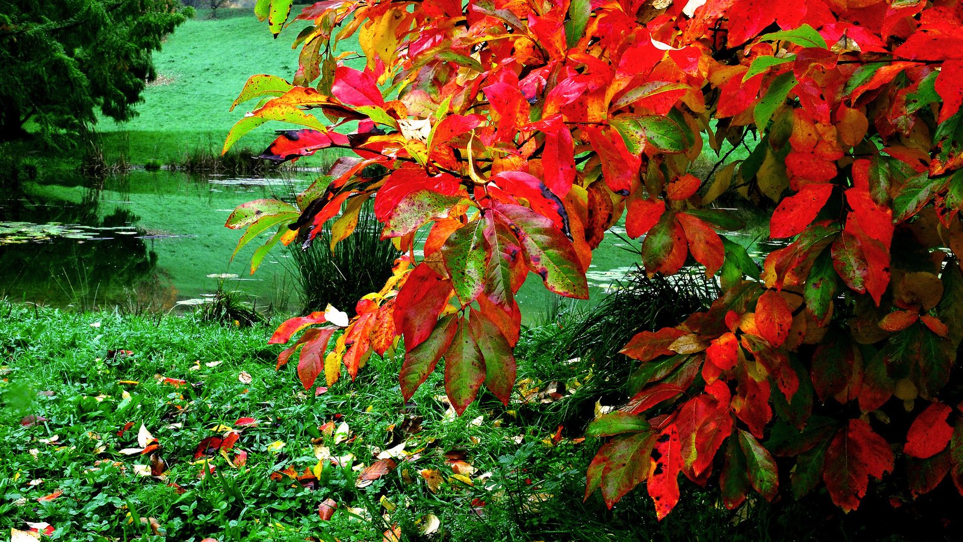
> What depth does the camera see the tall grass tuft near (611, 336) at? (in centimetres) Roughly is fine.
367
